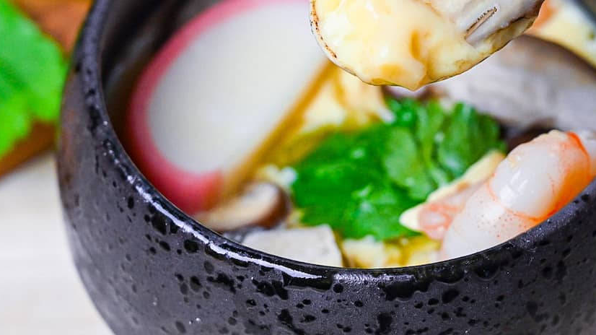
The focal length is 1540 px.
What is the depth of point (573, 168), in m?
0.20
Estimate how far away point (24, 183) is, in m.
0.26
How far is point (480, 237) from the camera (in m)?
0.19
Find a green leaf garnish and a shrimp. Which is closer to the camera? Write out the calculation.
Green leaf garnish: pixel (390, 166), depth ≈ 21.5 cm
Shrimp: pixel (526, 190), depth ≈ 19.2 cm
Depths: 19.2 < 21.5
Closer to the camera: shrimp
